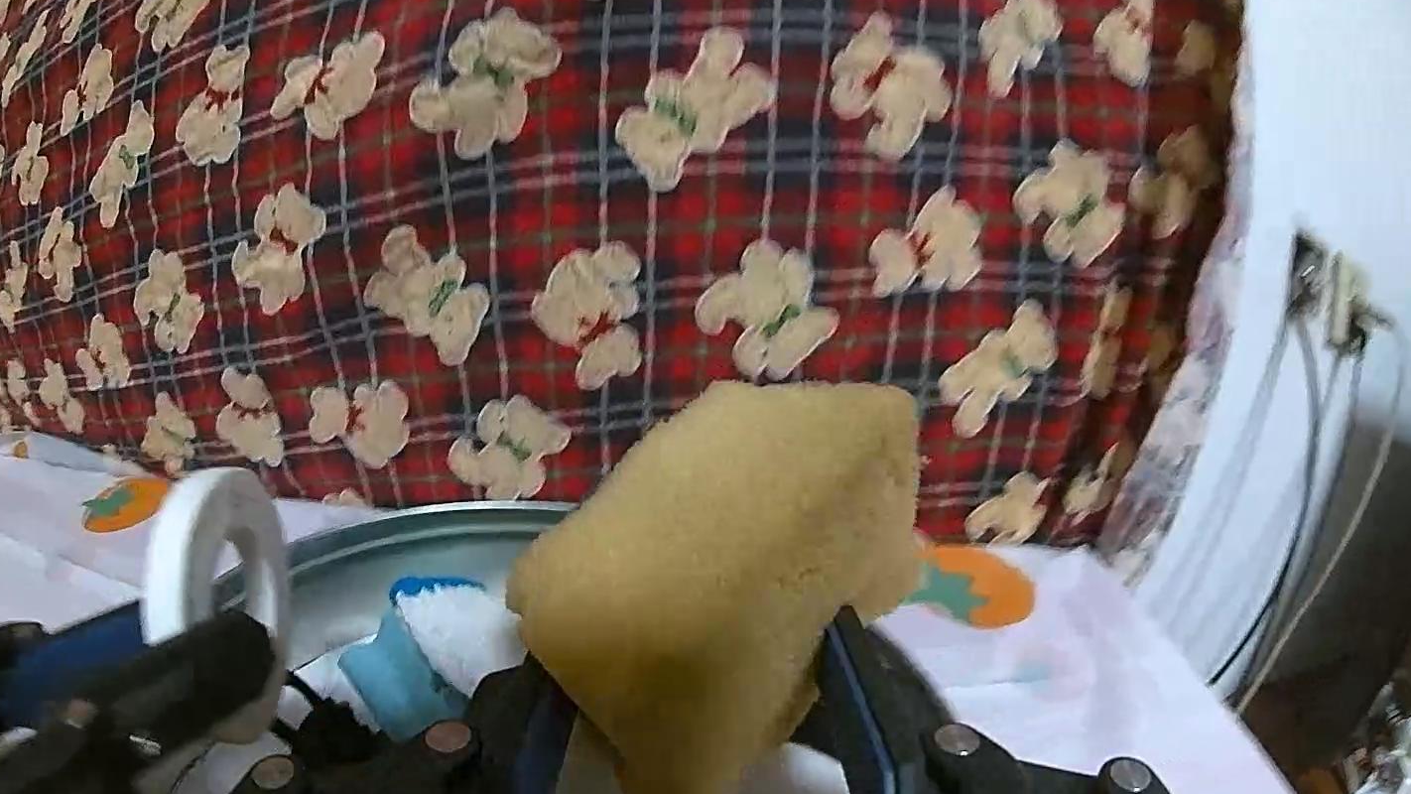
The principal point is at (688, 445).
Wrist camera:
Using a camera-centered coordinate system with x right, y down, z forward, where is the yellow sponge, in m?
-0.003, 0.021, 0.090
